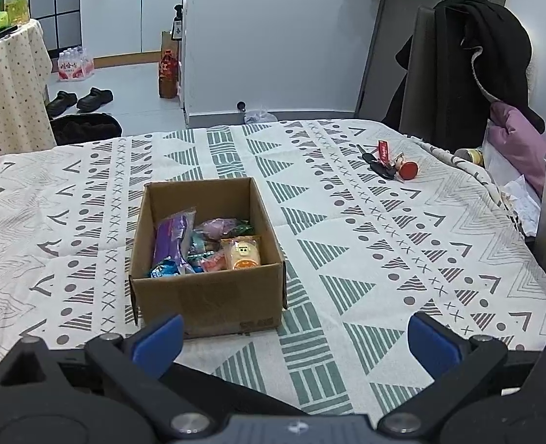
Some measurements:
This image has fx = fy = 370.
Which is nearer to the camera, would you say: the point at 251,107 or the point at 448,262?
=> point at 448,262
Which is closer to the camera if you compare the point at 29,112 and the point at 358,8?
=> point at 29,112
what is distance of the point at 47,30 to the camera
Use m. Round it. Just the number.
=> 2.52
how far between the point at 251,107 and the point at 29,112
Use m. Round it. Just the number.
=> 1.18
